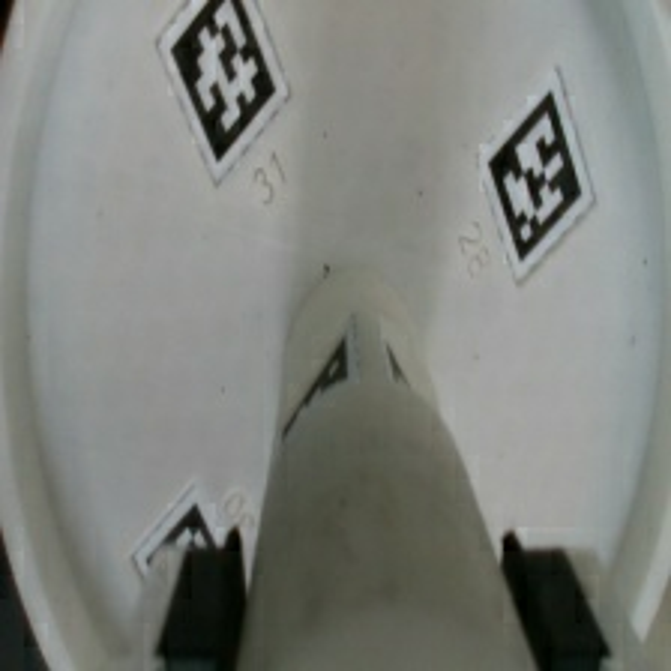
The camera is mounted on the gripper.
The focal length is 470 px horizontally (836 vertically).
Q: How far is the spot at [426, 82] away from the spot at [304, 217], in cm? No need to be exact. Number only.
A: 4
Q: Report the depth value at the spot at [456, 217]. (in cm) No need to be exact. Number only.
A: 13
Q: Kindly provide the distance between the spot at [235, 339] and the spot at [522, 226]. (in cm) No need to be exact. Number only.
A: 8
